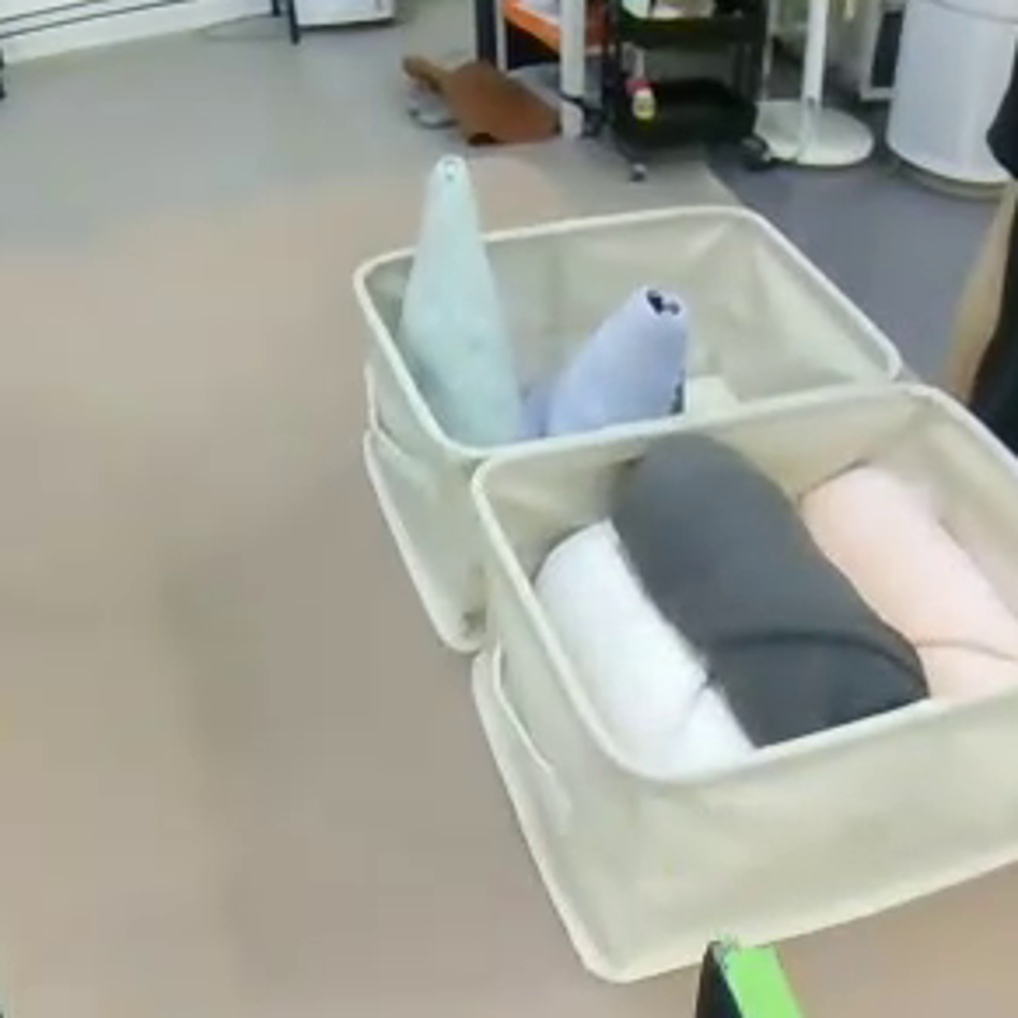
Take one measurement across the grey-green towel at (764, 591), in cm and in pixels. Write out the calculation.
True span ≈ 7.4 cm
Opposite edges: (696, 648), (817, 549)
Apparent span = sqrt((817 - 696)^2 + (648 - 549)^2) = 156 px
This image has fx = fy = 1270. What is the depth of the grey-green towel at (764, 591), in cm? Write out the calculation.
Depth = focal length * true span / apparent span = 1270 * 7.4 / 156 = 60.2 cm
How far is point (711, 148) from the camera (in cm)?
312.9
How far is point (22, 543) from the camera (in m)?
0.823
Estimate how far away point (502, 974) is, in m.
0.575
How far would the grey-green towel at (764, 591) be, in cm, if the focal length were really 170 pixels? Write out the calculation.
Depth = focal length * true span / apparent span = 170 * 7.4 / 156 = 8.1 cm
